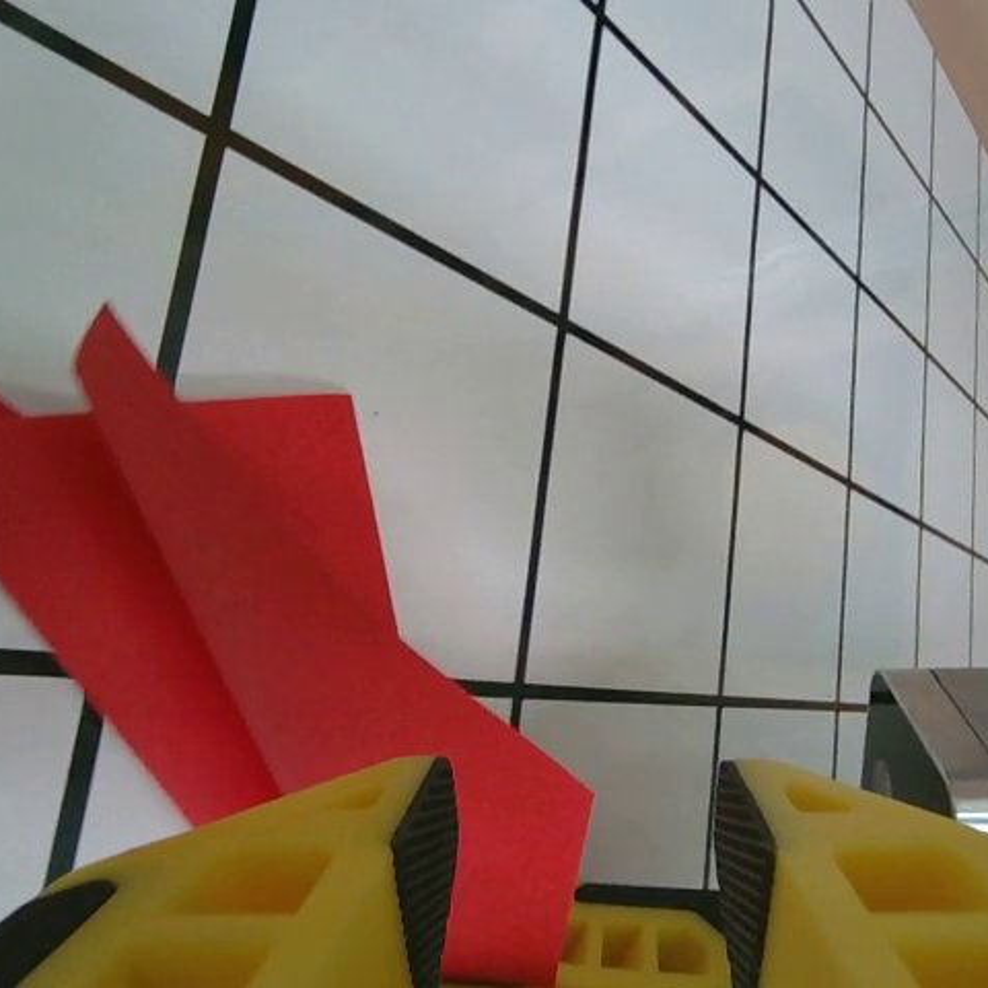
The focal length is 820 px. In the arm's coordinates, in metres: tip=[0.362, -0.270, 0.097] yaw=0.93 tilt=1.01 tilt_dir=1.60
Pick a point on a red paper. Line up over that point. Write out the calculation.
Red paper: pixel (338, 698)
Going straight down, the gripper lands at: (228, 715)
Error right in the picture ≈ 0.017 m
Error up in the picture ≈ 0.003 m
Picture right, in the arm's axes = (cos(yaw), sin(yaw)) = (cos(0.93), sin(0.93)) = (0.598, 0.802)
Picture up, in the arm's axes = (-sin(yaw), cos(yaw)) = (-0.802, 0.598)
Move = error right · picture right + error up · picture up = 0.017 · (0.598, 0.802) + 0.003 · (-0.802, 0.598) = (0.008, 0.015) m
New position = tip + move = (0.362, -0.270) + (0.008, 0.015) = (0.370, -0.255) m
Distance to move = √(0.008² + 0.015²) = 0.017 m
Lined up to begin with (within 0.02 m)? 0.017 < 0.02, so yes
